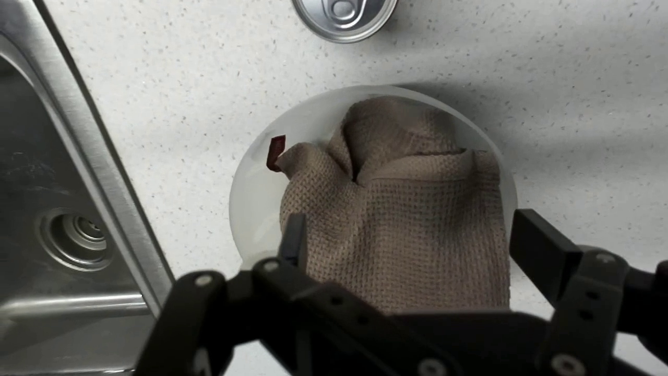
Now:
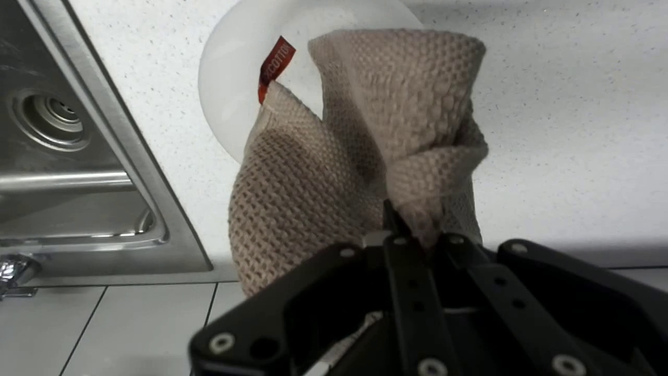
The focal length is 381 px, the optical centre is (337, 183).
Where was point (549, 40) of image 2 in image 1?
[621, 142]
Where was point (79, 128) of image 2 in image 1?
[103, 246]
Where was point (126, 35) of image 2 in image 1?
[157, 155]
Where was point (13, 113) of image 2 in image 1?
[40, 232]
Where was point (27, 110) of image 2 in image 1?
[54, 229]
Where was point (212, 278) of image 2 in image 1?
out of view
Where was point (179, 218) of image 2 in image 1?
hidden
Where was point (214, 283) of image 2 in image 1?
out of view
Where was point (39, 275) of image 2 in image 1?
out of view
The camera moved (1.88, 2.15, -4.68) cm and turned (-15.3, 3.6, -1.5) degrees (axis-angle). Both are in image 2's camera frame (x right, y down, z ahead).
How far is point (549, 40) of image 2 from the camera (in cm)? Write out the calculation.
Same point in image 1: (621, 142)
Lens distortion: small
Corrected for the turn = (621, 142) rotated by (15.3, -3.6, 1.5) degrees = (604, 45)
Parallax in x = 604 - 549 = 55 px
Pixels from centre = 604 - 337 = 267 px
Depth = (focal length × move right - pixels from centre × move ahead) / parallax = (381 × 1.88 - 267 × (-4.68)) / 55 = (716.28 - (-1249.56)) / 55 = 1965.84 / 55 = 35.7 cm
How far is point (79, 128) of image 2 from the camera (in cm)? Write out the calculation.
Same point in image 1: (103, 246)
Lens distortion: small
Corrected for the turn = (103, 246) rotated by (15.3, -3.6, 1.5) degrees = (70, 137)
Parallax in x = 70 - 79 = -9 px, too small to triangulate
Depth ≈ 62.3 cm
